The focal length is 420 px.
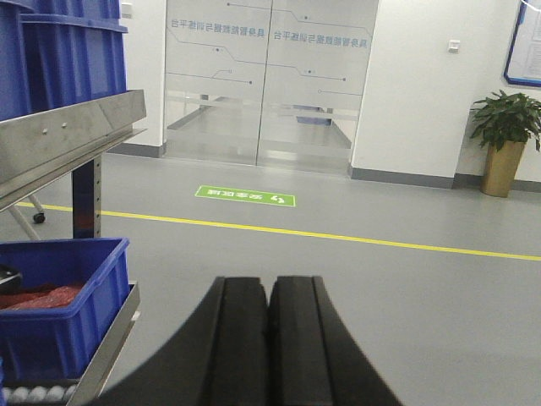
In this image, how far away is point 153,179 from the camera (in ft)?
11.377

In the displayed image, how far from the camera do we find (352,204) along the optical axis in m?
3.320

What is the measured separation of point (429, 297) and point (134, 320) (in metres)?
1.468

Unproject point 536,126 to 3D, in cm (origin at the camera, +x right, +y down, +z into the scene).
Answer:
(243.7, -50.8, 371.3)

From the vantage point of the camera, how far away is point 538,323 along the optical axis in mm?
1899

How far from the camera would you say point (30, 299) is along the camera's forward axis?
0.988 metres

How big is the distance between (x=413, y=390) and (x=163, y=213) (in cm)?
183.0

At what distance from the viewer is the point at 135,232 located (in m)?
2.430

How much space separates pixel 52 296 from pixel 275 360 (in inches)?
41.87

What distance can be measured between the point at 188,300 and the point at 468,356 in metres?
1.149

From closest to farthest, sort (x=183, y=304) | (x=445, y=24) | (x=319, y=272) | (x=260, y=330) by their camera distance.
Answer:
(x=260, y=330) → (x=183, y=304) → (x=319, y=272) → (x=445, y=24)

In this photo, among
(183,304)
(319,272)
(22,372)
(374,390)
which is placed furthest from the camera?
(319,272)

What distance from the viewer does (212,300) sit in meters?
0.106

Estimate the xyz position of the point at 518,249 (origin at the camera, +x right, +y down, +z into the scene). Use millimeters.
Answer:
(1670, 430, 2722)

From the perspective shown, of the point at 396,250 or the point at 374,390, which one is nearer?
the point at 374,390

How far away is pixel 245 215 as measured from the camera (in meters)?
2.866

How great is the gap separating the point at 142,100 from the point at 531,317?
77.95 inches

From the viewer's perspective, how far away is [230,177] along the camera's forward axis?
3724mm

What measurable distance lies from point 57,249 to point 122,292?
0.669 ft

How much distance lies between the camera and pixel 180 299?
5.944ft

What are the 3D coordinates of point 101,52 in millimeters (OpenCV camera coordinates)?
(-331, -274, 869)

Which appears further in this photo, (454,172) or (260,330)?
(454,172)

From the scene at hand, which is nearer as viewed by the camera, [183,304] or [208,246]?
[183,304]
